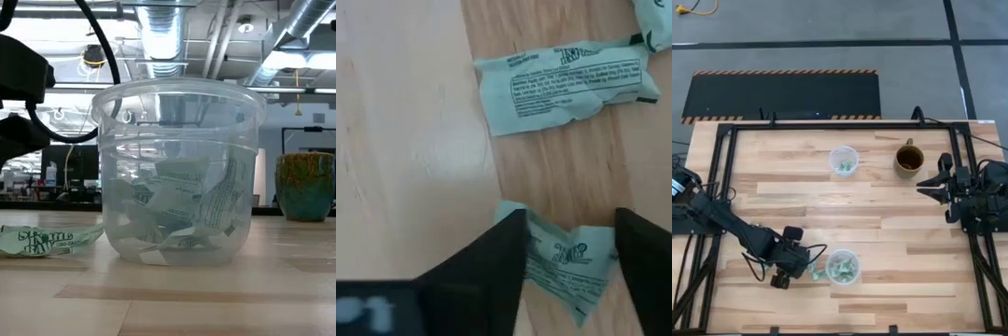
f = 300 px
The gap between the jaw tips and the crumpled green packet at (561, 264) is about 15 millimetres.
